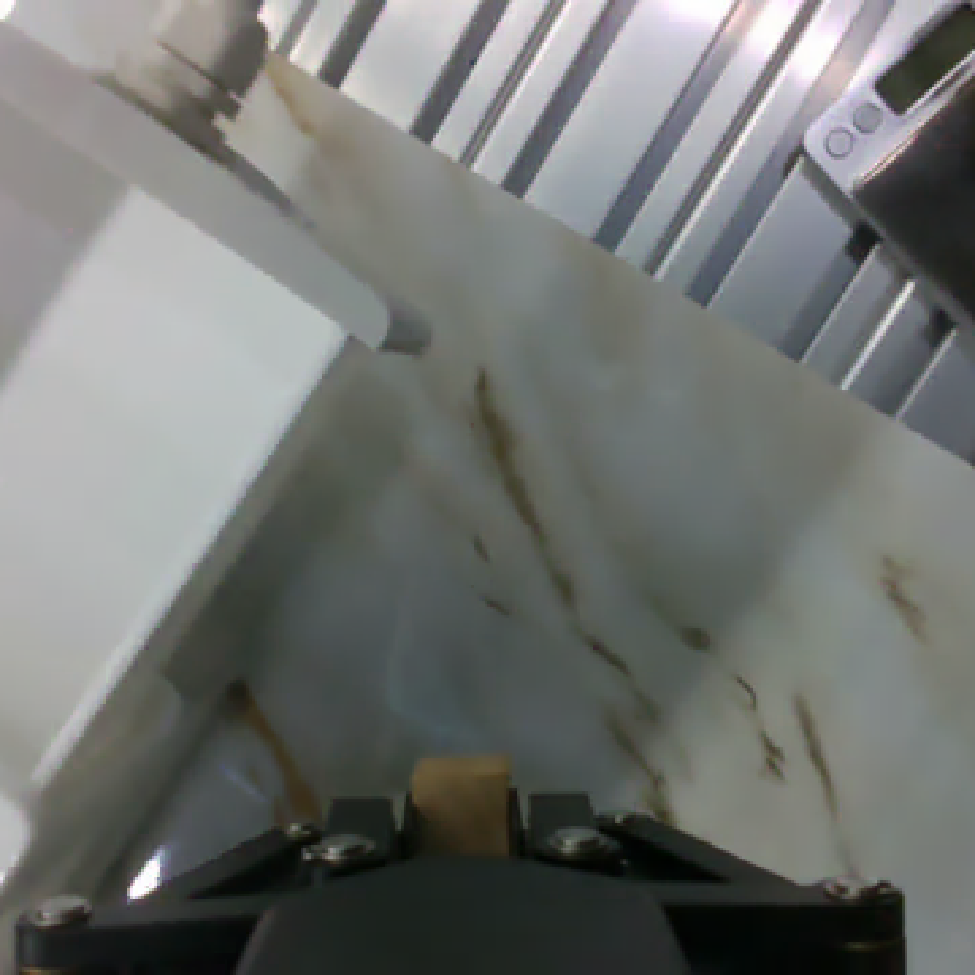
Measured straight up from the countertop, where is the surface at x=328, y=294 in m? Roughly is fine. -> It's 0.18 metres up.
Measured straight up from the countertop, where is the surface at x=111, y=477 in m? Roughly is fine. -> Its height is 0.11 metres.
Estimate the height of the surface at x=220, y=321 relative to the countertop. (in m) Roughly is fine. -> It's 0.11 metres up.
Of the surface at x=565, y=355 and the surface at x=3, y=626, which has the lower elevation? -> The surface at x=565, y=355 is lower.
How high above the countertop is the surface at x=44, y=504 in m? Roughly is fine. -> Its height is 0.11 metres.
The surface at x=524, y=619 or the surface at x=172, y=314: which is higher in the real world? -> The surface at x=172, y=314 is higher.
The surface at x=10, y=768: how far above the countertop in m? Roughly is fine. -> It's 0.19 metres up.
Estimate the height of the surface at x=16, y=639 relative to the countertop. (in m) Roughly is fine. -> It's 0.11 metres up.
